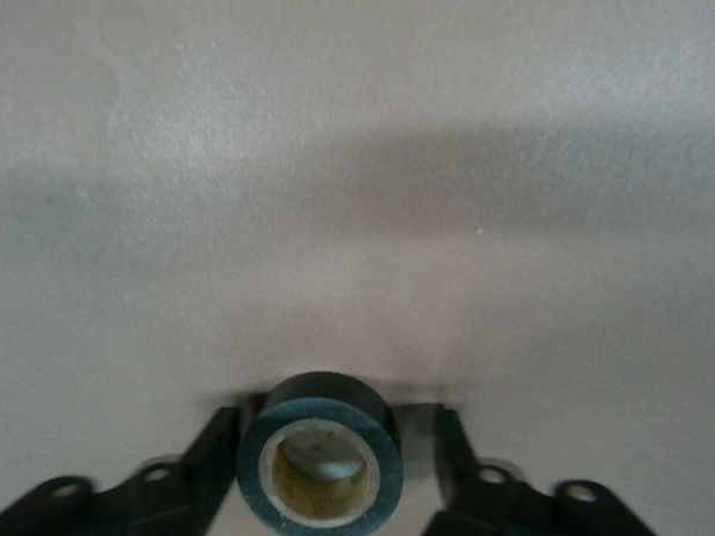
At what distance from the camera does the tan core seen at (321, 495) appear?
About 5.9 inches.
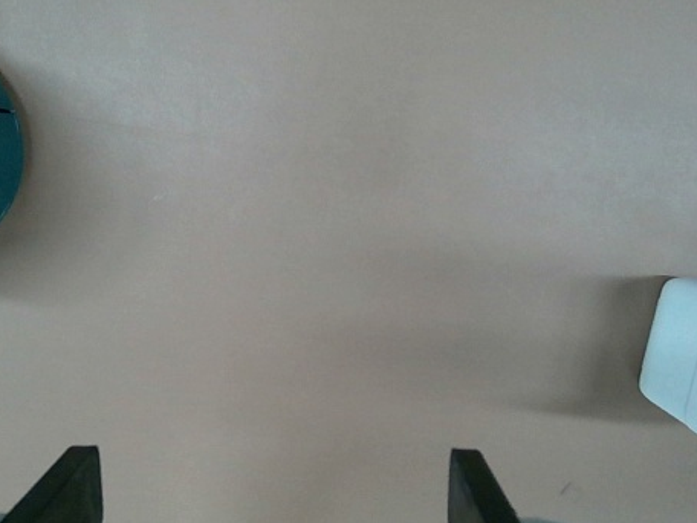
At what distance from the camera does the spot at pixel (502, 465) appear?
About 27.3 inches.
